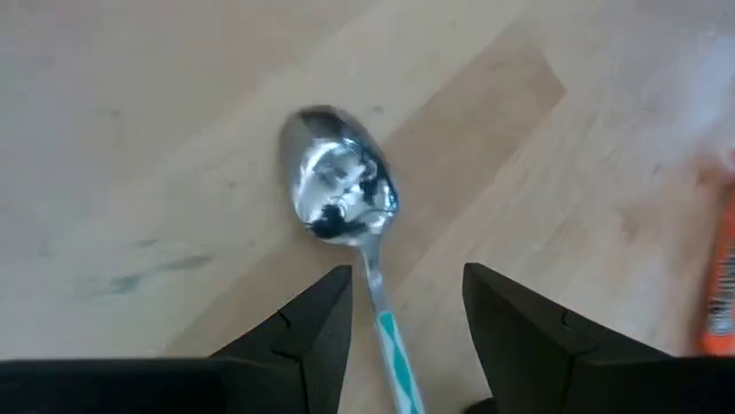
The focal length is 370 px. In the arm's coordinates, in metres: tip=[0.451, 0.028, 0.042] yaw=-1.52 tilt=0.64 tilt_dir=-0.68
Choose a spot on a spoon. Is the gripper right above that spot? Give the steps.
Spoon: pixel (340, 184)
Spot straight below the gripper: (349, 269)
Offset right in the picture ≈ -0.009 m
Offset up in the picture ≈ 0.032 m
Picture right, in the arm's axes = (cos(yaw), sin(yaw)) = (cos(-1.52), sin(-1.52)) = (0.051, -0.999)
Picture up, in the arm's axes = (-sin(yaw), cos(yaw)) = (0.999, 0.051)
Move = offset right × picture right + offset up × picture up = -0.009 × (0.051, -0.999) + 0.032 × (0.999, 0.051) = (0.032, 0.011) m
Goal = tip + move = (0.451, 0.028) + (0.032, 0.011) = (0.483, 0.039) m
Distance to move = √(0.032² + 0.011²) = 0.034 m
Lined up (within 0.02 m)? 0.034 ≥ 0.02, so no
